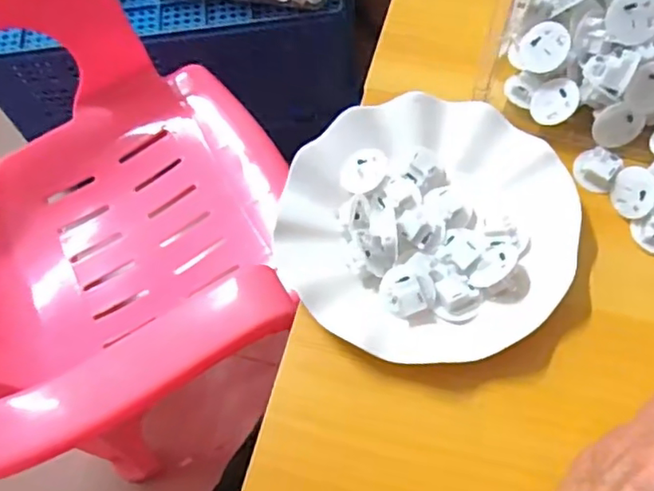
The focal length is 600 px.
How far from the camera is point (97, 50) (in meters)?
0.692

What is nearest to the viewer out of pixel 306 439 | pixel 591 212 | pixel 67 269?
pixel 306 439

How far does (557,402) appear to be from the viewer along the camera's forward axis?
338 mm

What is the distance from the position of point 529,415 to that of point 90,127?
0.602 meters

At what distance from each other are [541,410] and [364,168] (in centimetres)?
18.3

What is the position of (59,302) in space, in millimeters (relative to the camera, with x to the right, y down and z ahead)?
(-292, 62, 656)

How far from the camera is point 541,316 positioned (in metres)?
0.355

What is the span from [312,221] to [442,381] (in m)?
0.128

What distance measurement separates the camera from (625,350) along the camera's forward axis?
0.358m

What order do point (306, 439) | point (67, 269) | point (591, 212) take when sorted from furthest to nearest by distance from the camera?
point (67, 269), point (591, 212), point (306, 439)

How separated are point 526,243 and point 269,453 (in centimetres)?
20.2

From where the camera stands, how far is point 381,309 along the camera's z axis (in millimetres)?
362

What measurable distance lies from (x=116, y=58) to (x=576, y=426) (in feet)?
2.049

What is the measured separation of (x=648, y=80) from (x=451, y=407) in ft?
0.779

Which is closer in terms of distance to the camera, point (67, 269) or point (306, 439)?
point (306, 439)

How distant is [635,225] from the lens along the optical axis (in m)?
0.386

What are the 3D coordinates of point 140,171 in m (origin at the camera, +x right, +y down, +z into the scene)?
(-0.228, -0.090, 0.734)

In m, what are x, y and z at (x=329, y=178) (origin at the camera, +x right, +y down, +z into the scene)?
(0.002, -0.045, 0.402)

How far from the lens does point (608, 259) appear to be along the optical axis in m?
0.384

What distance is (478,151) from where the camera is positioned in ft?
1.342

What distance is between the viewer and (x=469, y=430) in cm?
34.8

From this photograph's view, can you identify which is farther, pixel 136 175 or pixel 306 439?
pixel 136 175
